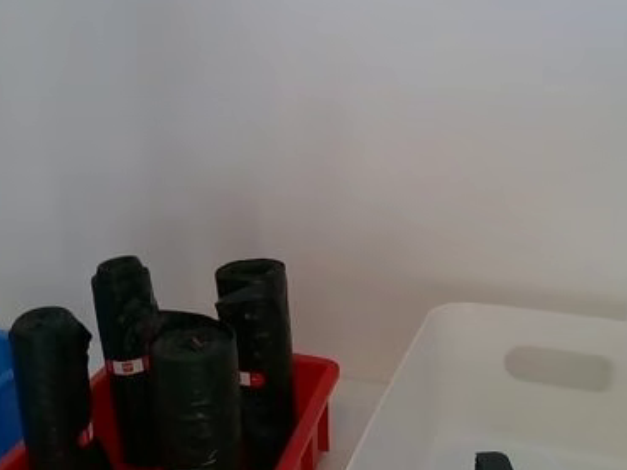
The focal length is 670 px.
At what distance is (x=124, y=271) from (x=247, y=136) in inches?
7.14

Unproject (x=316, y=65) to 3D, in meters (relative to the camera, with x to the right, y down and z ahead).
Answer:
(0.003, -0.136, 0.543)

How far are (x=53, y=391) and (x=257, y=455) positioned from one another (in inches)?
6.38

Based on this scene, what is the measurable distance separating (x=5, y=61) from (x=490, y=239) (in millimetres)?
465

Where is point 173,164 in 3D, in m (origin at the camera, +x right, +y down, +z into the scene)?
(-0.127, -0.063, 0.610)

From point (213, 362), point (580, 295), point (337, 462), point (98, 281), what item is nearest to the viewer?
point (213, 362)

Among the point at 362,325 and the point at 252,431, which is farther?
the point at 362,325

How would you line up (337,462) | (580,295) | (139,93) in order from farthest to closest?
(139,93)
(580,295)
(337,462)

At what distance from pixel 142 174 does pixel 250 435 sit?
10.95 inches

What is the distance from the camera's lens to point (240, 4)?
0.546 meters

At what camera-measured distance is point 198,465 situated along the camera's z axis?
1.152ft

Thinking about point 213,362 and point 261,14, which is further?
point 261,14

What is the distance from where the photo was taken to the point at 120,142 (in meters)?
0.618

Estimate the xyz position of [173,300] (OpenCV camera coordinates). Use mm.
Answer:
(-138, 65, 658)

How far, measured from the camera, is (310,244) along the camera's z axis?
595 mm

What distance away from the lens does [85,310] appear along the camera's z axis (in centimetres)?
69.4

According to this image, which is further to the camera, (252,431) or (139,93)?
(139,93)

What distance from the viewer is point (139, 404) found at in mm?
479

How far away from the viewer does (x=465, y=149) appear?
528 millimetres

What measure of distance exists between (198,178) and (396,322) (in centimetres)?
22.0

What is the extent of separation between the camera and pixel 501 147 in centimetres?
52.0

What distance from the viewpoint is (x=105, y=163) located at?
0.629m

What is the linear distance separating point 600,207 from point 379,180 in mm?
175
